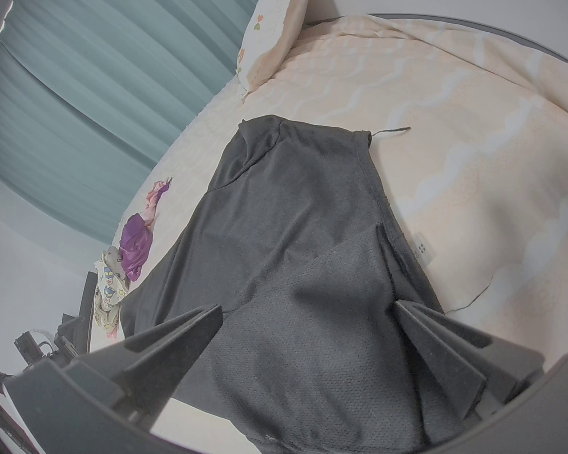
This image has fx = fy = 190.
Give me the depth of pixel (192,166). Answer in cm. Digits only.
46.5
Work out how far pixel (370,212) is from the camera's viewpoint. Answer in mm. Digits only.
122
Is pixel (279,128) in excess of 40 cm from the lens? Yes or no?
no
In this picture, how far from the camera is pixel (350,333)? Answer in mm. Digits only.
89
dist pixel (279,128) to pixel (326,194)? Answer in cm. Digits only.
13.2
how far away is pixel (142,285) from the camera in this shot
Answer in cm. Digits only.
35.0
